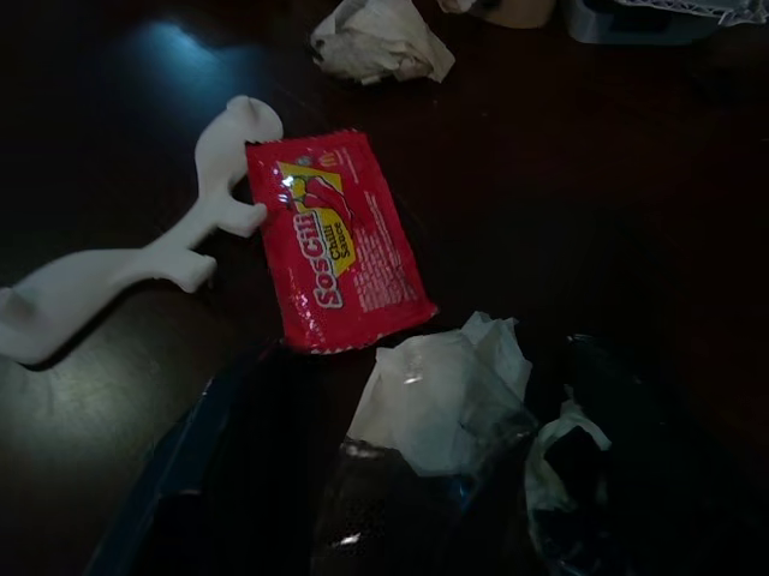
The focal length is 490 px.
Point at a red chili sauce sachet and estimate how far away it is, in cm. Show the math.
Position in the image: (338, 241)
Edge pixels: (266, 255), (401, 223)
Span in pixels = √((401 − 266)² + (255 − 223)²) = 139 px
Actual span ≈ 3.4 cm
Distance = focal length × actual span / span in pixels = 490 × 3.4 / 139 = 12.0 cm
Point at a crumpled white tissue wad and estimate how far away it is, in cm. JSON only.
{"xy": [446, 395], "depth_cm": 9.3}
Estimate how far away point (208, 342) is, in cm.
10.9
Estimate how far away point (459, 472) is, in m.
0.09
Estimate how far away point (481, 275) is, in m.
0.12
